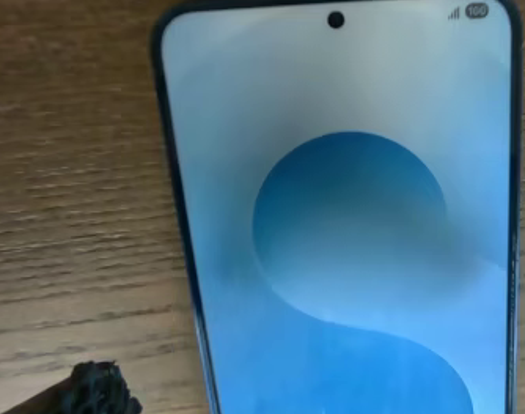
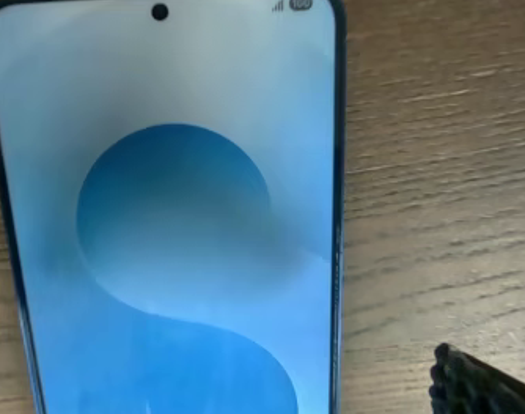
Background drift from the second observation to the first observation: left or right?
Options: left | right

right

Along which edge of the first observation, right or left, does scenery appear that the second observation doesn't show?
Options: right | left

left

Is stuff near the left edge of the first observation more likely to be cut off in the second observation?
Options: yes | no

yes

